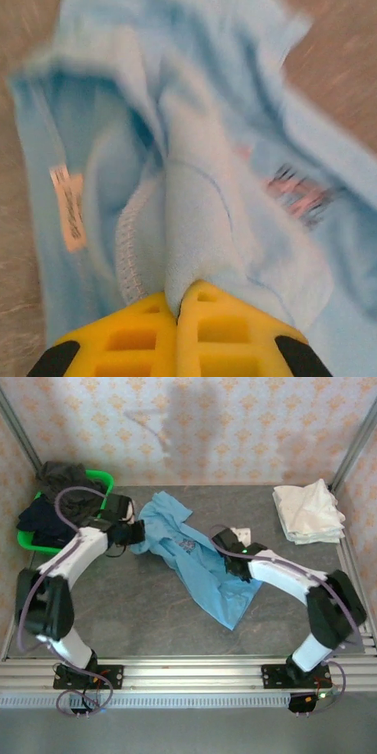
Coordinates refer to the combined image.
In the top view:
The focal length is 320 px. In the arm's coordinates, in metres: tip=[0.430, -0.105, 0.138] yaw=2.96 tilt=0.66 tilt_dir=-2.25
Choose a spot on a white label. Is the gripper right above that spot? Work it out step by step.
White label: pixel (69, 207)
Spot straight below the gripper: (117, 258)
Gap right in the image ~ -0.028 m
Gap up in the image ~ 0.032 m
Image right, in the arm's axes = (cos(yaw), sin(yaw)) = (cos(2.96), sin(2.96)) = (-0.984, 0.181)
Image up, in the arm's axes = (-sin(yaw), cos(yaw)) = (-0.181, -0.984)
Move = gap right * image right + gap up * image up = -0.028 * (-0.984, 0.181) + 0.032 * (-0.181, -0.984) = (0.022, -0.037) m
New position = tip + move = (0.430, -0.105) + (0.022, -0.037) = (0.452, -0.142) m
Distance to move = sqrt(0.022**2 + (-0.037)**2) = 0.043 m
Lined up (within 0.02 m)? 0.043 >= 0.02, so no
